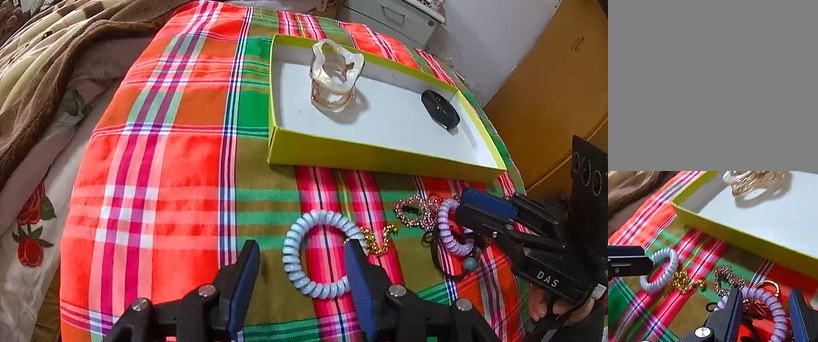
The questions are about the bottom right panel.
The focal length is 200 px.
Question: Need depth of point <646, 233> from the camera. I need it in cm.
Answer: 27.7 cm

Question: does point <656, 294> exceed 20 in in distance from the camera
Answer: No

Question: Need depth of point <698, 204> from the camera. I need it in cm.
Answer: 25.4 cm

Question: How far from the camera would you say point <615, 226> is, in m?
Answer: 0.527 m

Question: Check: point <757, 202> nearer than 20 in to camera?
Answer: Yes

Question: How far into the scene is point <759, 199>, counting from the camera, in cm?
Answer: 21.7 cm

